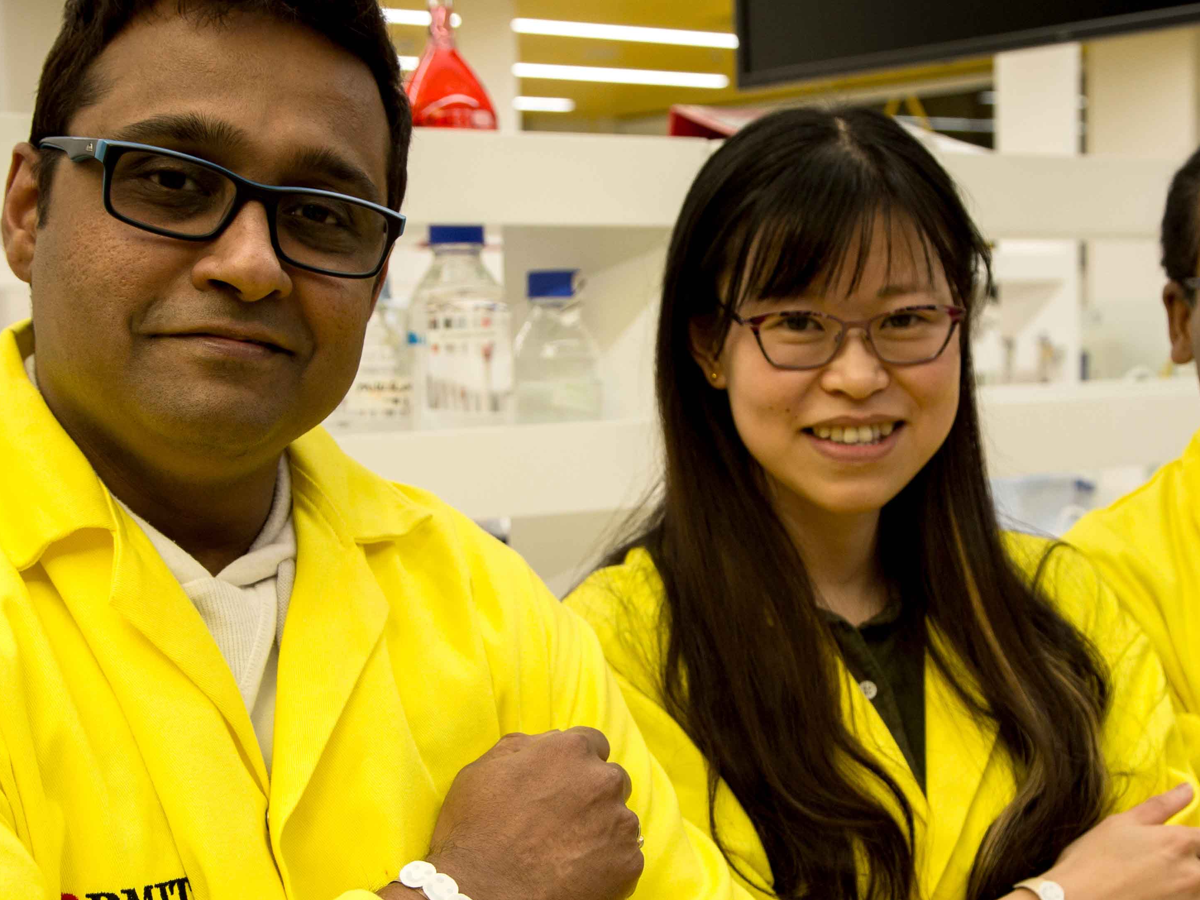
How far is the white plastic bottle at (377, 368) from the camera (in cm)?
201.6
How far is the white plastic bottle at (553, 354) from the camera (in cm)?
226.4
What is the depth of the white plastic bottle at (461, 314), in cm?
209.0
